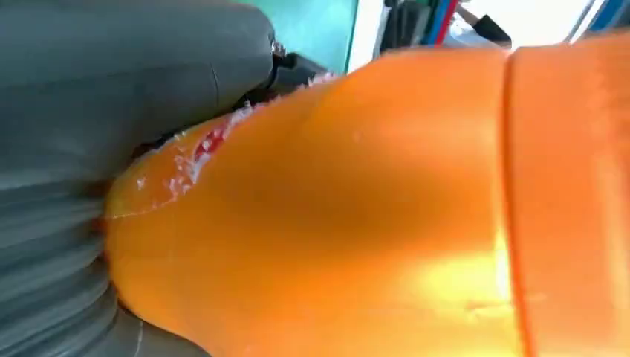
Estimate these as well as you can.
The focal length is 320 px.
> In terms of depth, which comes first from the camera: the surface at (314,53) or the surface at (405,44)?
the surface at (314,53)
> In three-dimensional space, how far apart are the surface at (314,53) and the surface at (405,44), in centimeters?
roughly 59.2 cm
